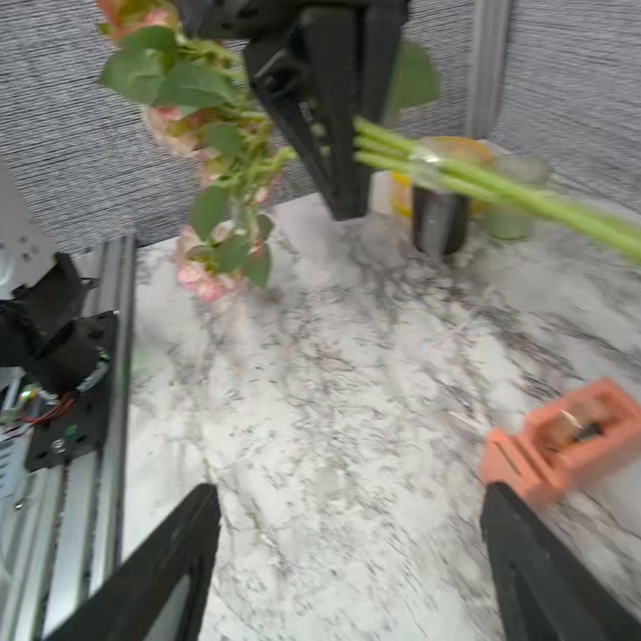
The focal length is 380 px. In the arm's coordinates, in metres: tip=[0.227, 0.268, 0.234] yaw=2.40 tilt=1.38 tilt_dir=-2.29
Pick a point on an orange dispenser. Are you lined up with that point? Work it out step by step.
Orange dispenser: at (582, 435)
Where the gripper would land if lowered straight down: below the image
Error right in the image ~ 0.152 m
Error up in the image ~ 0.120 m
Image right, in the arm's axes = (cos(yaw), sin(yaw)) = (cos(2.40), sin(2.40)) = (-0.737, 0.675)
Image up, in the arm's axes = (-sin(yaw), cos(yaw)) = (-0.675, -0.737)
Move = error right * image right + error up * image up = 0.152 * (-0.737, 0.675) + 0.120 * (-0.675, -0.737) = (-0.193, 0.014) m
Target = tip + move = (0.227, 0.268) + (-0.193, 0.014) = (0.034, 0.282) m
Distance to move = sqrt((-0.193)**2 + 0.014**2) = 0.194 m
Lined up (within 0.02 m)? 0.194 >= 0.02, so no
